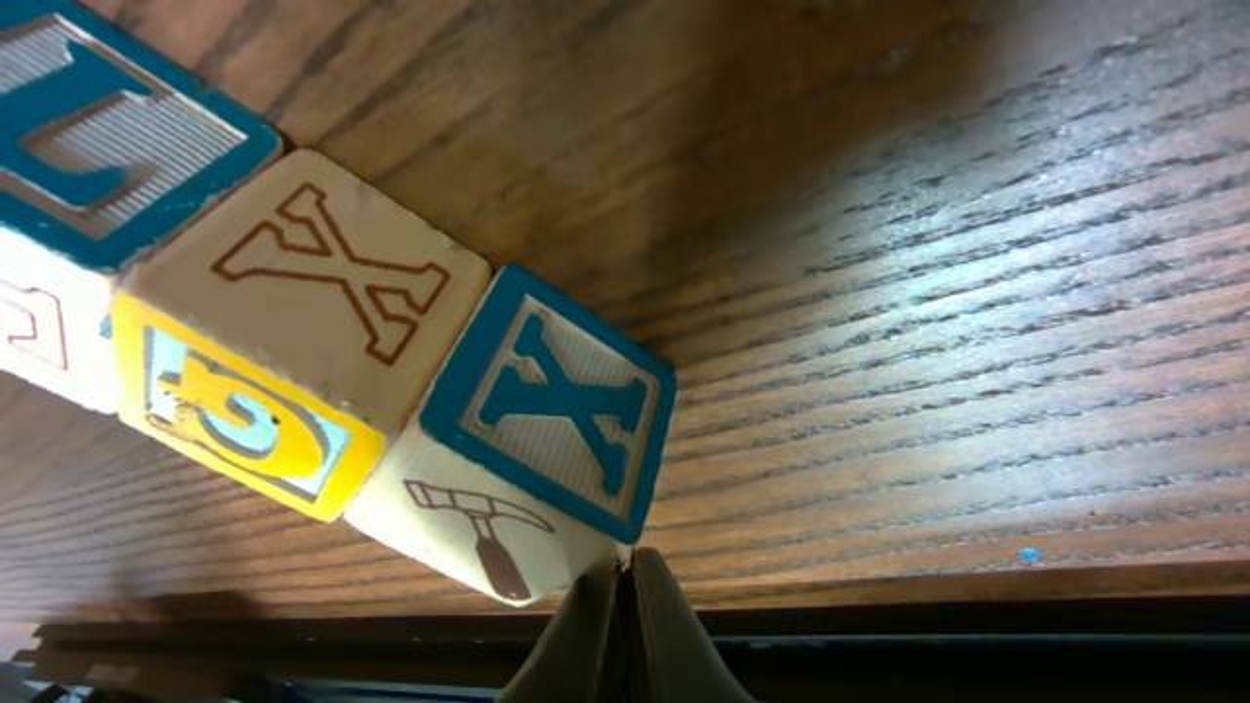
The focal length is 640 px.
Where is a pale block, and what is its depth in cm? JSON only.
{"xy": [293, 313], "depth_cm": 6.8}
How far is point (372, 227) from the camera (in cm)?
7.9
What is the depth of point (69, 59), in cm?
7.0
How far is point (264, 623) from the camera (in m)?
0.243
